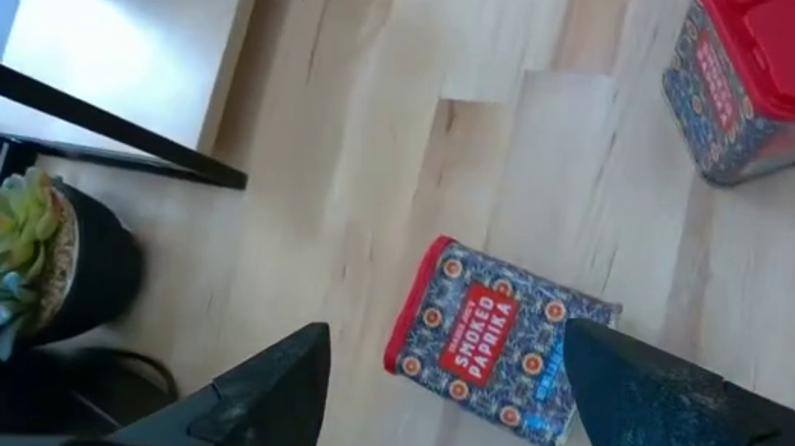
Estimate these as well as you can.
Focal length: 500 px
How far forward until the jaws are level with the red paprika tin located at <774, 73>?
Still 0.065 meters.
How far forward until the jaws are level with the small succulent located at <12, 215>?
Still 0.162 meters.
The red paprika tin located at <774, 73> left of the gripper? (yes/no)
no
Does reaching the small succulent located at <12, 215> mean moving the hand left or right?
Left, judging by the image.
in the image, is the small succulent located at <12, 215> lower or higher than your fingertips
The small succulent located at <12, 215> is higher in the image.
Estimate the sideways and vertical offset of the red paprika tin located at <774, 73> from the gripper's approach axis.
Shift 0.106 meters right and 0.057 meters up.
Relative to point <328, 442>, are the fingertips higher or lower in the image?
In the image, the fingertips appear higher than point <328, 442>.
